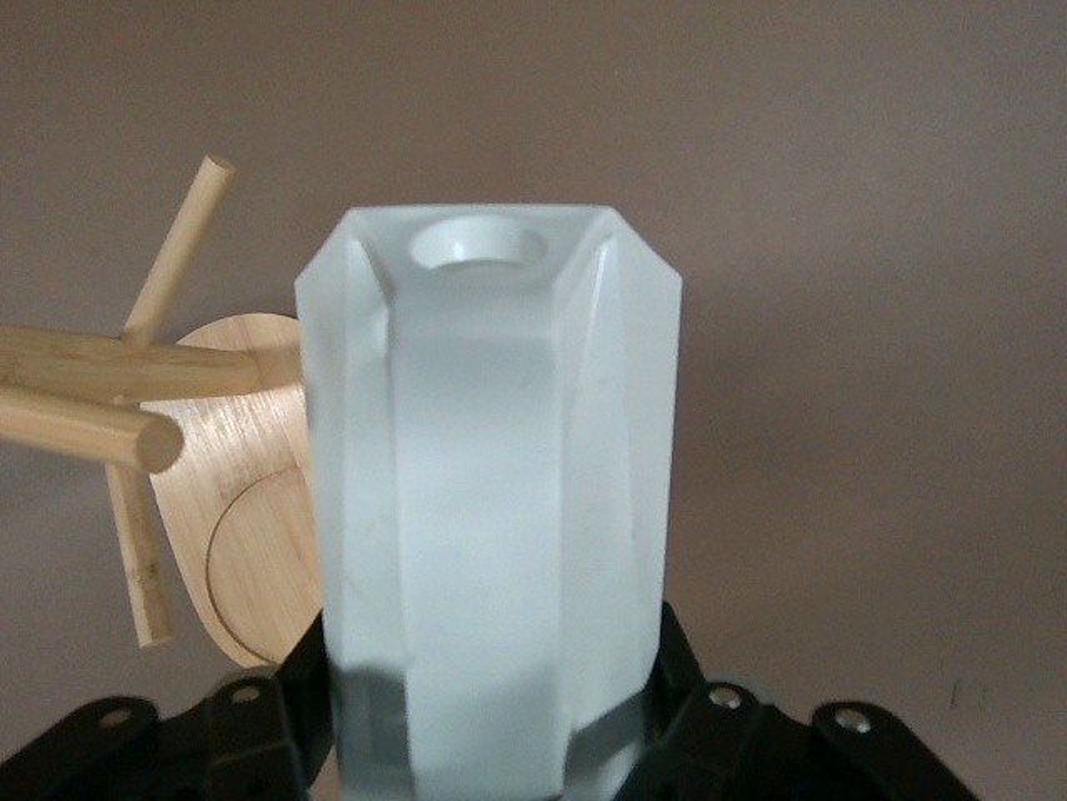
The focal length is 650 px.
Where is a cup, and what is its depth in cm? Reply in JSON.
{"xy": [492, 499], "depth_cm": 8.9}
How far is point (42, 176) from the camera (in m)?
0.359
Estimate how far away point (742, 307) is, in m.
0.403
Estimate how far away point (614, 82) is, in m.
0.389
